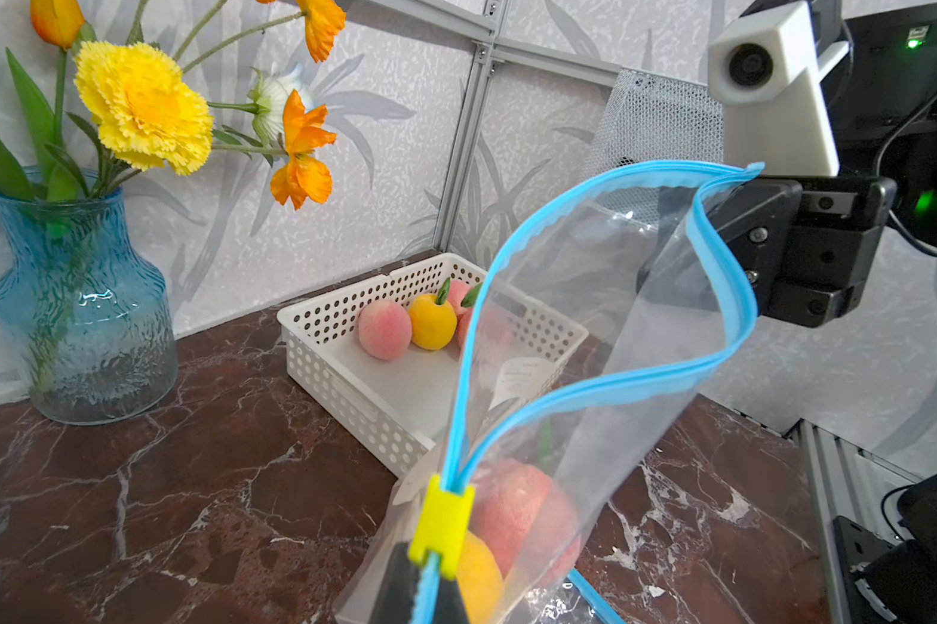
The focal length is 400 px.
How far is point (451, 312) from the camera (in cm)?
56.8
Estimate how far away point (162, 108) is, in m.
0.245
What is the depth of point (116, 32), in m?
0.359
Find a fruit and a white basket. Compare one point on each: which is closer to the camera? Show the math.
Fruit: pixel (384, 320), depth: about 51.0 cm
White basket: pixel (401, 417), depth: about 35.8 cm
Depths: 35.8 < 51.0
Closer to the camera: white basket
